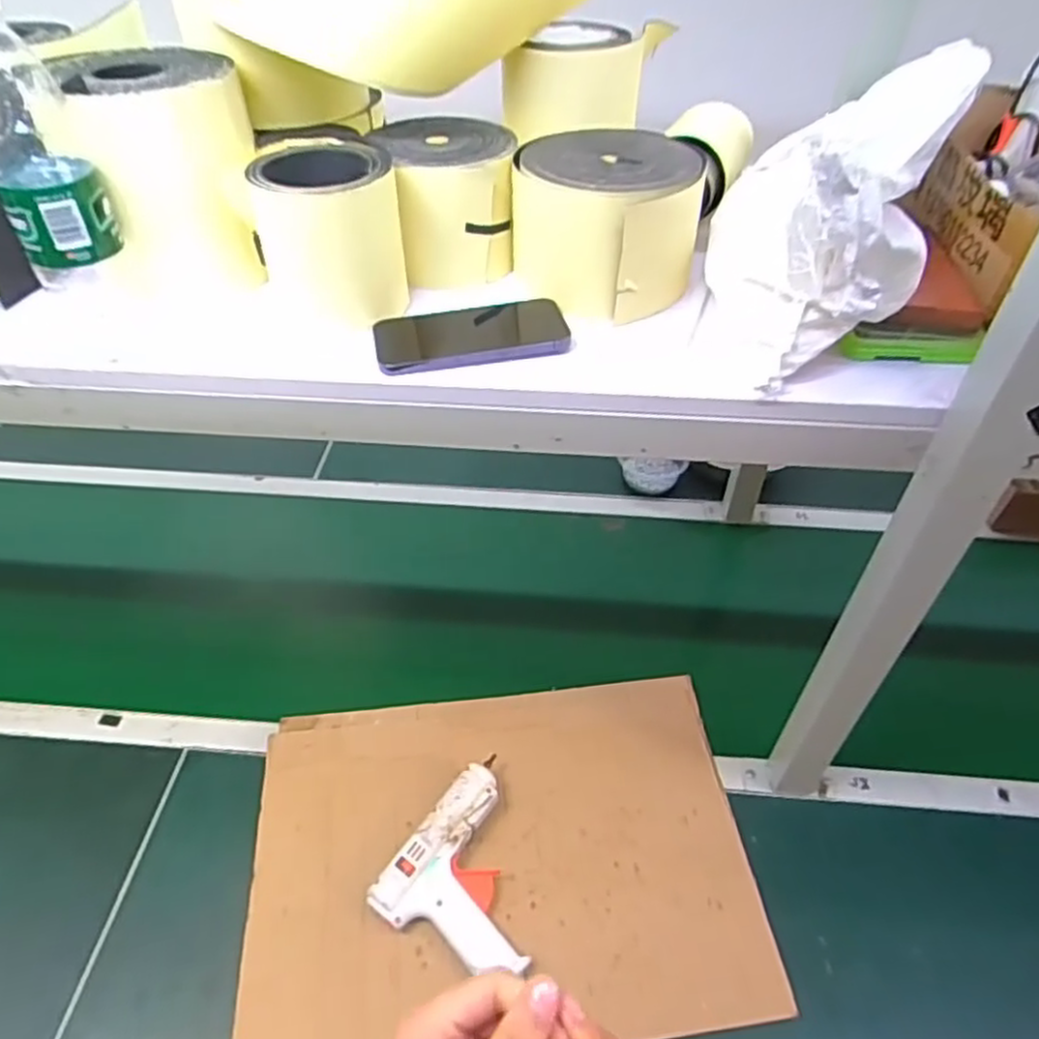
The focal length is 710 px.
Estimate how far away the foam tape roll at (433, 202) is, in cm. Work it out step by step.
Opposite edges: (441, 116), (441, 289)
Physical span ≈ 15.0 cm
Apparent span = 289 - 116 = 173 px
Distance from the camera = focal length * physical span / apparent span = 710 * 15.0 / 173 = 61.6 cm
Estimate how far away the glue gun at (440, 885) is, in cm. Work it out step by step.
Opposite edges: (472, 763), (472, 975)
Physical span ≈ 21.4 cm
Apparent span = 975 - 763 = 212 px
Distance from the camera = focal length * physical span / apparent span = 710 * 21.4 / 212 = 71.7 cm
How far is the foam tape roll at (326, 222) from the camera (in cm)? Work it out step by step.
Opposite edges: (326, 140), (327, 320)
Physical span ≈ 14.1 cm
Apparent span = sqrt((327 - 326)^2 + (320 - 140)^2) = 180 px
Distance from the camera = focal length * physical span / apparent span = 710 * 14.1 / 180 = 55.6 cm
